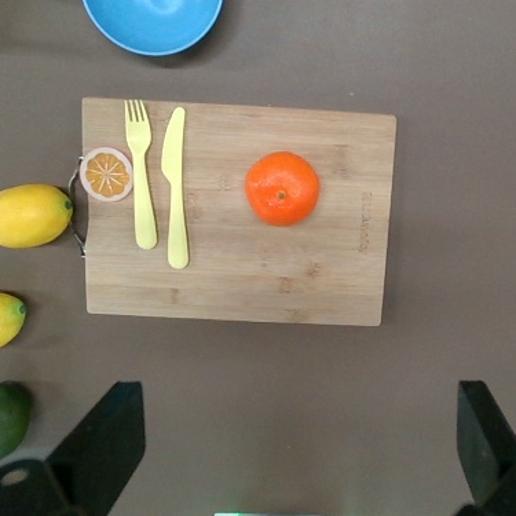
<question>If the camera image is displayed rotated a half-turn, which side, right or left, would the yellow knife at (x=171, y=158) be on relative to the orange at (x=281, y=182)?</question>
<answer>right</answer>
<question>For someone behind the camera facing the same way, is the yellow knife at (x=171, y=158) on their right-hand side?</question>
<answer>no</answer>
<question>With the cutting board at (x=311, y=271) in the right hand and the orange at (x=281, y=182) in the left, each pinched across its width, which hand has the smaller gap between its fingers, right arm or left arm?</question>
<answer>left arm</answer>
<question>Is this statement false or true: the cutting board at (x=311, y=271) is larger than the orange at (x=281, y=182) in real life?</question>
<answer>true</answer>
